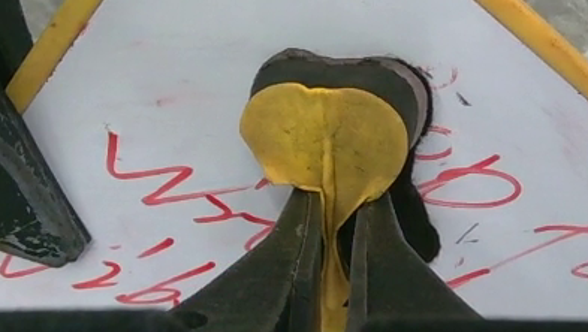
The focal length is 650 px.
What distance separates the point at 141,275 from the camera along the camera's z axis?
0.194 meters

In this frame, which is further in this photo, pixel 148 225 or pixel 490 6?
pixel 148 225

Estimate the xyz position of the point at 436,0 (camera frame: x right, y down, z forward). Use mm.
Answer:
(29, -33, 126)

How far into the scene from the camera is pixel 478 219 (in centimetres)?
16.6

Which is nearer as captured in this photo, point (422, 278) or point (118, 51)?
point (422, 278)

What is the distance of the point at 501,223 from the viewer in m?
0.167

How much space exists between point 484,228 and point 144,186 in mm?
88

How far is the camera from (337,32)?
13.3 cm

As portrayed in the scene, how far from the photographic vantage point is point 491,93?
140mm

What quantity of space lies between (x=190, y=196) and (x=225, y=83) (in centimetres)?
3.8

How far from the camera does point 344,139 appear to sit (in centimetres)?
12.8

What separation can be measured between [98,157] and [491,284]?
4.35 inches

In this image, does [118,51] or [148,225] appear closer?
[118,51]

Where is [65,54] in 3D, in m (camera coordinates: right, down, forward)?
(-0.048, -0.024, 0.142)

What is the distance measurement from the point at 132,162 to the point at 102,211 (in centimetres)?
2.1

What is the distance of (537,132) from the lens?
0.146 m

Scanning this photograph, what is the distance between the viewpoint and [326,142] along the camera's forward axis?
129 millimetres

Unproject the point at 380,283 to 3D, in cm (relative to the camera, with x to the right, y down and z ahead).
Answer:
(1.2, 1.5, 8.7)

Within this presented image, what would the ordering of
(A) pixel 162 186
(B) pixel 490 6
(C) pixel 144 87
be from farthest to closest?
1. (A) pixel 162 186
2. (C) pixel 144 87
3. (B) pixel 490 6

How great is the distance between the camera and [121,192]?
17.1 cm

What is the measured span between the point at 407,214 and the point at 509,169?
28mm

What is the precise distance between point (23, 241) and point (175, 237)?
0.037 meters

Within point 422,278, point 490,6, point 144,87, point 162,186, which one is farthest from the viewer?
point 162,186
